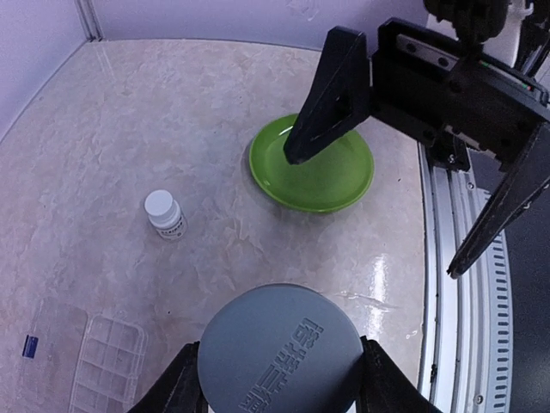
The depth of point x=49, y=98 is 44.5cm.
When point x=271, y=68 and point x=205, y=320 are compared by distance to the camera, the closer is point x=205, y=320.
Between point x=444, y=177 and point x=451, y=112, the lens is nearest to point x=451, y=112.
